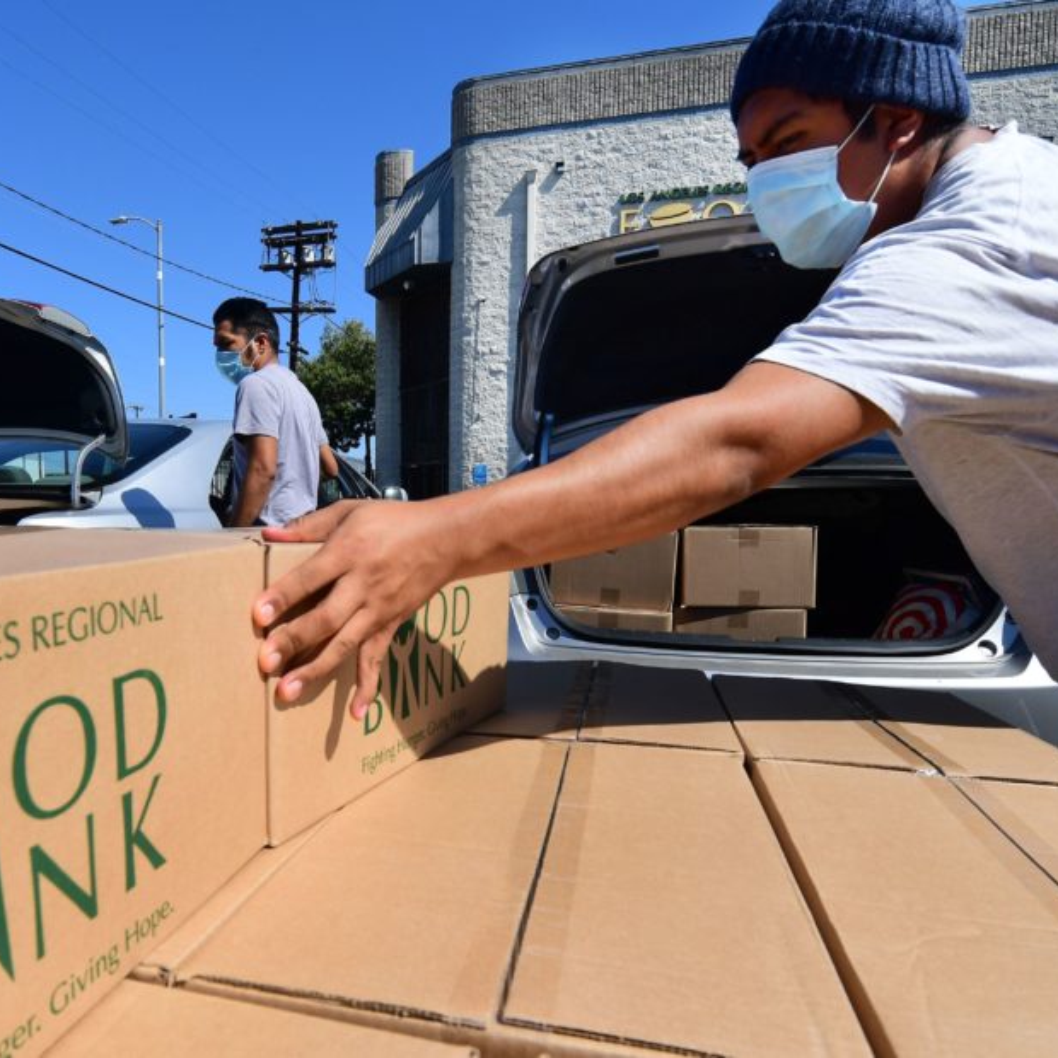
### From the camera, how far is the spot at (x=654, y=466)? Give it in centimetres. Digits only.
144.7

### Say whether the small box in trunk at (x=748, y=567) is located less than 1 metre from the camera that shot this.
No.

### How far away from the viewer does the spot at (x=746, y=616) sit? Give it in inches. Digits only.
115.0

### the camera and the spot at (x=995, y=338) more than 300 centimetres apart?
No.

